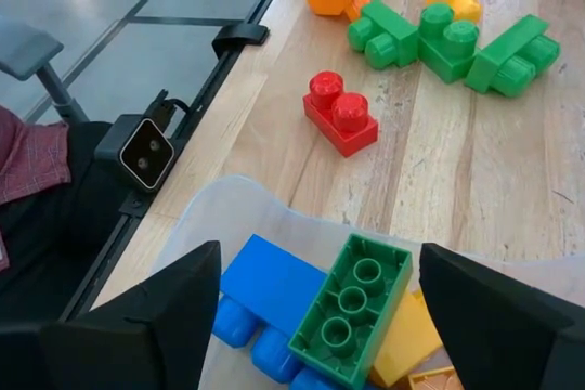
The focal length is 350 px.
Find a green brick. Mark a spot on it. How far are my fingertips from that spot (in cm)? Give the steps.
Where the fingertips would meet: at (323, 256), depth ~ 10.9 cm
Green brick: at (382, 36), depth ~ 30.0 cm
Ahead = object depth - fingertip depth = 30.0 - 10.9 = 19.1 cm
Right of the fingertips ~ 7.0 cm
Down from the fingertips ~ -15.7 cm
Total distance = sqrt(ahead**2 + right**2 + down**2) = sqrt(19.1**2 + 7.0**2 + (-15.7)**2) = 25.7 cm
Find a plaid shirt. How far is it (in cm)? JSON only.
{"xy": [2, 155], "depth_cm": 54.2}
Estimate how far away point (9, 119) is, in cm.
58.7
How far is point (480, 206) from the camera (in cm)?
23.1
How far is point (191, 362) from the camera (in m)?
0.082
